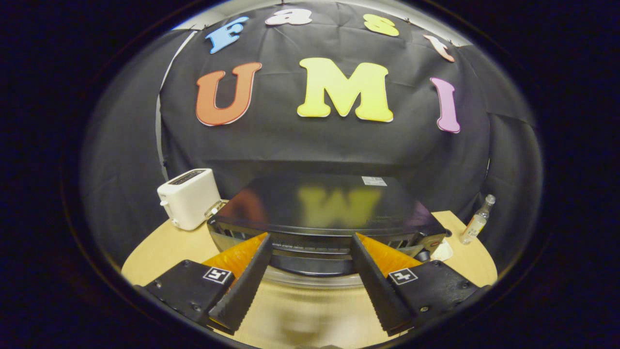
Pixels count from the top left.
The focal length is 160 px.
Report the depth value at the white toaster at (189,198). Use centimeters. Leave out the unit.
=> 34.0
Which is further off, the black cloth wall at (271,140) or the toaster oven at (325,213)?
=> black cloth wall
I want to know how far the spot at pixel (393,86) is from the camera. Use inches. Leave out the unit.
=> 17.8
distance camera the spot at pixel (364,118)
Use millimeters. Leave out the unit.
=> 499
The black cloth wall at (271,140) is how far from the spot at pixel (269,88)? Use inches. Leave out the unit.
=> 9.1
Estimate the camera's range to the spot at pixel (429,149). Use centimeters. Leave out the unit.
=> 51.1
